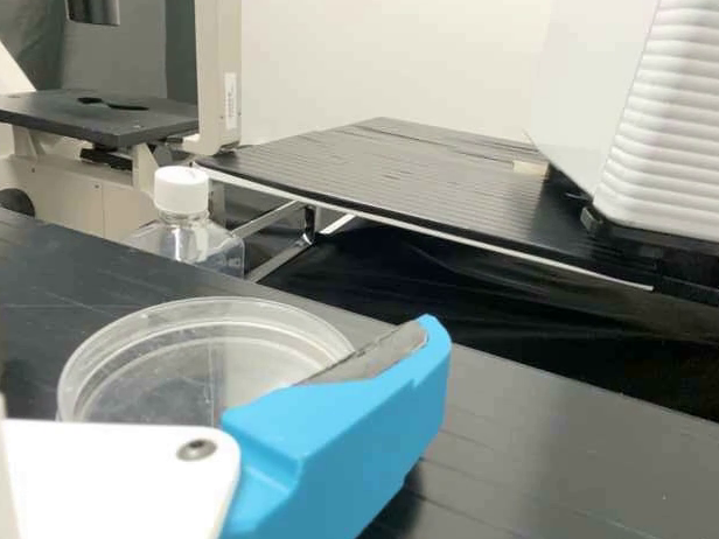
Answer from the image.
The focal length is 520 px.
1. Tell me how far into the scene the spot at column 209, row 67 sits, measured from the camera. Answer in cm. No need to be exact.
About 46 cm
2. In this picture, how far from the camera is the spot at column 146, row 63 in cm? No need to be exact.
About 125 cm
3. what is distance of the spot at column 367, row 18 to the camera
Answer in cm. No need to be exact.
About 105 cm
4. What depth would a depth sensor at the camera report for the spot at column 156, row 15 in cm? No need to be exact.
About 123 cm
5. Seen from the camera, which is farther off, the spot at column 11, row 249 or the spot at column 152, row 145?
The spot at column 152, row 145
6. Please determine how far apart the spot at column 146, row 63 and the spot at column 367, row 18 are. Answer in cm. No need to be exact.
About 56 cm
